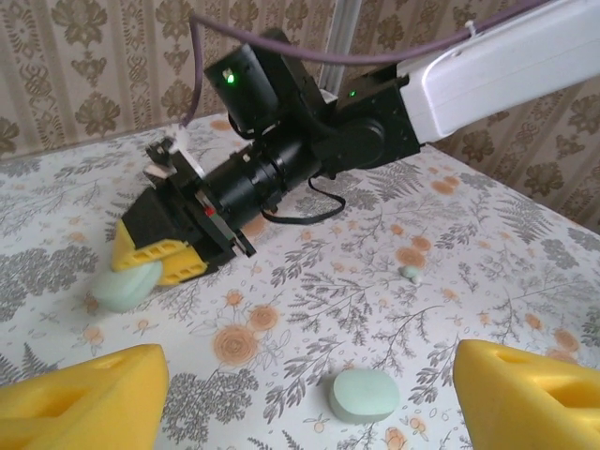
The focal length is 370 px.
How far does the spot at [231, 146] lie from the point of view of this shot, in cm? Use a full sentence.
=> The range from the camera to the spot at [231, 146] is 61.3 cm.
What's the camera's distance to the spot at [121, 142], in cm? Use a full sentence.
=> From where the picture was taken, the spot at [121, 142] is about 55.9 cm away.
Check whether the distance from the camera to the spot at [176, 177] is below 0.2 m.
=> No.
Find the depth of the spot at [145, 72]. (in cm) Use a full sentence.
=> The spot at [145, 72] has a depth from the camera of 58.6 cm.
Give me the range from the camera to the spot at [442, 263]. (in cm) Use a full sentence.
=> In camera coordinates, the spot at [442, 263] has a depth of 49.0 cm.
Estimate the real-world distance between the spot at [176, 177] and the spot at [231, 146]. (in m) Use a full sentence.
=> From the spot at [176, 177] to the spot at [231, 146] it is 0.335 m.
